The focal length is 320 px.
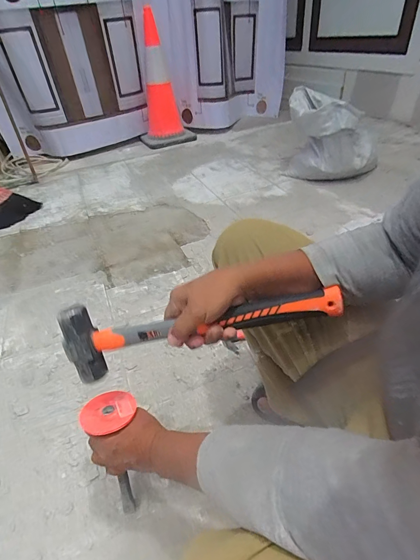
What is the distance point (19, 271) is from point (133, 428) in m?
0.98

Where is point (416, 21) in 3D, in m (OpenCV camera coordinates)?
(1.287, -1.608, 1.980)

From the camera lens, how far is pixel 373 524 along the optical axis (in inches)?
6.62

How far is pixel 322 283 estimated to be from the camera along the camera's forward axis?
0.39 meters

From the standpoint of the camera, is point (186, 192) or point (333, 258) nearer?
point (333, 258)

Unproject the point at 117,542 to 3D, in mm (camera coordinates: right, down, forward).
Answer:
(-150, 425, 516)

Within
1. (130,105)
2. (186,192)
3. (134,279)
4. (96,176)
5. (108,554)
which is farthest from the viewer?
(130,105)

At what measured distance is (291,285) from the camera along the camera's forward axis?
0.39 m

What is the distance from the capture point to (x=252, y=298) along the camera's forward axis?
39.7cm

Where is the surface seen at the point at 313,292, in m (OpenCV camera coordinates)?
(0.126, 0.016, 0.387)

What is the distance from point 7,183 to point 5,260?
817 mm

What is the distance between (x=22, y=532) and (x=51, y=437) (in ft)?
0.52

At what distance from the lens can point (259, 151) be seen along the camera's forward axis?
6.839 ft

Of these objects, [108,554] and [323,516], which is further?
[108,554]

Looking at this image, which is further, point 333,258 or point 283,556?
point 333,258

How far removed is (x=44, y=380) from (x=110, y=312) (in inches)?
10.23

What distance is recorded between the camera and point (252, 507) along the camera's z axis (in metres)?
0.26

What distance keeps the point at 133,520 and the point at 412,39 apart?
2.86 m

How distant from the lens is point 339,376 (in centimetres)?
41.1

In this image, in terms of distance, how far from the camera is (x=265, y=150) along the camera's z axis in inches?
80.96

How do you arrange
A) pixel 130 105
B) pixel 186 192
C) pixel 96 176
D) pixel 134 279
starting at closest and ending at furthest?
pixel 134 279
pixel 186 192
pixel 96 176
pixel 130 105

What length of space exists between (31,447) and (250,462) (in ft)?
1.87

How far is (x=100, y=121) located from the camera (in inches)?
83.68
